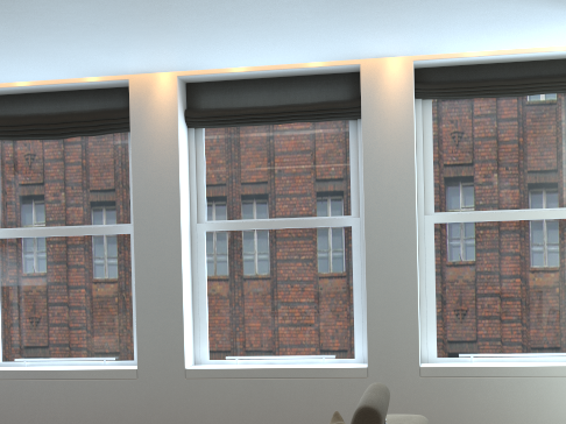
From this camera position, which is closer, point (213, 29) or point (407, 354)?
point (213, 29)

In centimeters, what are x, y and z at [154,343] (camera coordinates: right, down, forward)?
(-103, 105, 818)

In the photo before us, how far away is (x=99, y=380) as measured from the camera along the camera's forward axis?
27.0 feet

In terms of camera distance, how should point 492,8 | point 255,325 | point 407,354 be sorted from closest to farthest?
point 492,8 → point 407,354 → point 255,325

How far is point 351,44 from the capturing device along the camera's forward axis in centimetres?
735

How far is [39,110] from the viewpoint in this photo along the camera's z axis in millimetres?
8718

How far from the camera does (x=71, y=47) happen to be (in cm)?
707

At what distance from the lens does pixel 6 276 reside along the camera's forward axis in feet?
28.7

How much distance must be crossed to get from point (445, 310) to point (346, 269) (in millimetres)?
843

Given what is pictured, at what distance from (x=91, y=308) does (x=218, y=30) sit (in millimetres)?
2958

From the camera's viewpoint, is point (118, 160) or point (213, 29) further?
point (118, 160)

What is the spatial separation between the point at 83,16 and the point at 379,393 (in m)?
3.26

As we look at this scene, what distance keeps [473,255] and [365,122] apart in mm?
1351

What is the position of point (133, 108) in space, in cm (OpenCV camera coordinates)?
(-120, -82, 830)

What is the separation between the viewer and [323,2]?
6174 mm

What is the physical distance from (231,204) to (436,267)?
5.69ft

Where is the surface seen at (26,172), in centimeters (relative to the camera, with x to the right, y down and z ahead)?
(-220, -34, 880)

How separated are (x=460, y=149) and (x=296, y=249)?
151 centimetres

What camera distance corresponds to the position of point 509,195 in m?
8.23

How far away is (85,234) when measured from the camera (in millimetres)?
8651

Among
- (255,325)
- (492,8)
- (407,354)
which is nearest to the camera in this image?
(492,8)

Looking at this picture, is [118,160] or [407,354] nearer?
[407,354]

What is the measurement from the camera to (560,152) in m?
8.19
